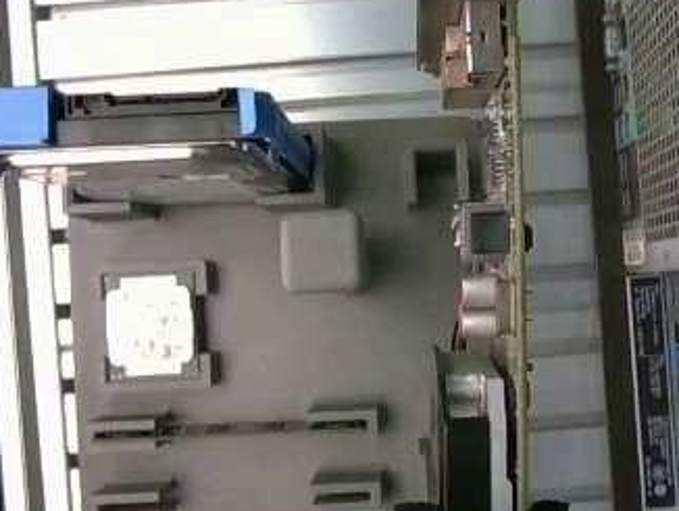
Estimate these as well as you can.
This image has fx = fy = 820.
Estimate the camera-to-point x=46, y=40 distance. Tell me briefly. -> I'd say 46.6 centimetres.
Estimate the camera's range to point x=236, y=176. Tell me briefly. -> Close to 34.1 centimetres.
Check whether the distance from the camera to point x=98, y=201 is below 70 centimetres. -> yes
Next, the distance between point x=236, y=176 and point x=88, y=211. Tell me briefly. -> 10.7 centimetres
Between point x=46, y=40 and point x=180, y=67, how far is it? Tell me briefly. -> Roughly 7.3 centimetres.
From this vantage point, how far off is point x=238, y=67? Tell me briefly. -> That's 45.5 centimetres.
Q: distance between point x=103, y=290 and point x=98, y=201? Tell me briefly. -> ~5.3 centimetres
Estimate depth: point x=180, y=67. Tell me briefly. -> Looks like 45.7 centimetres.
